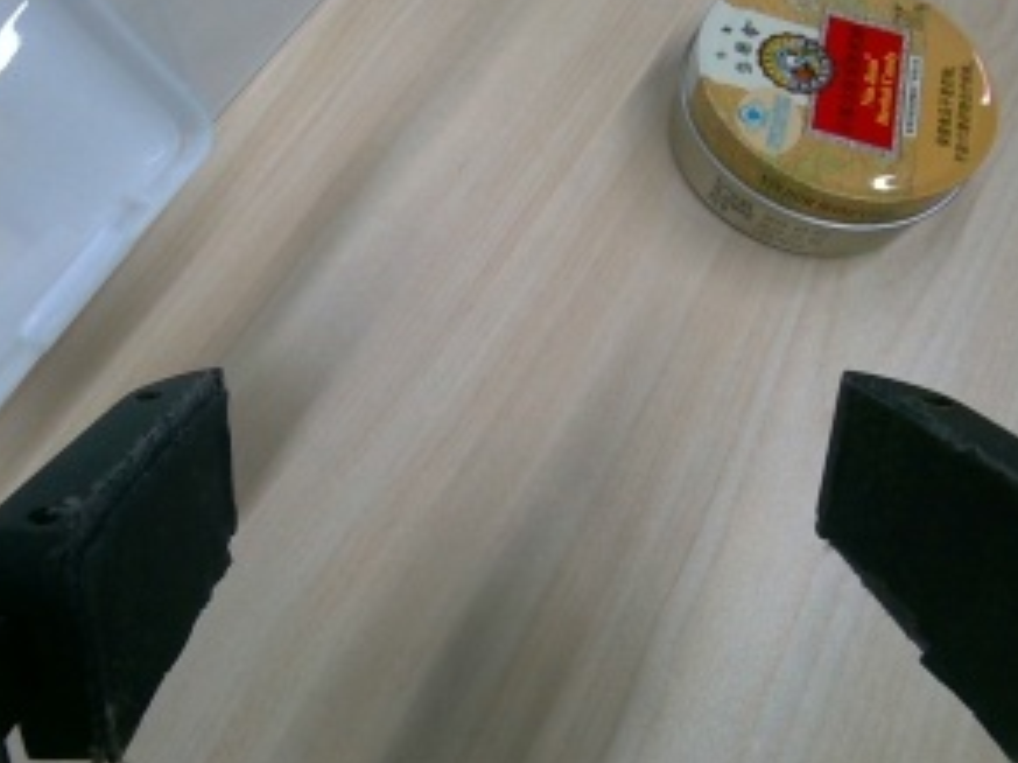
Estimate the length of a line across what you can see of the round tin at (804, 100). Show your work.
Physical size ≈ 6.6 cm
Edges: (695, 46), (964, 180)
Size in pixels = √((964 − 695)² + (180 − 46)²) = 301 px
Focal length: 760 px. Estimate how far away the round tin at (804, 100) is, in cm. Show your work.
Depth = focal length × physical size ÷ size in pixels = 760 × 6.6 ÷ 301 = 16.7 cm
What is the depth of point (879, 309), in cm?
17.9
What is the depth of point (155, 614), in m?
0.075
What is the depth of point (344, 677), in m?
0.144
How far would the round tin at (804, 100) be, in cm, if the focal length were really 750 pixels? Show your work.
Depth = focal length × physical size ÷ size in pixels = 750 × 6.6 ÷ 301 = 16.4 cm
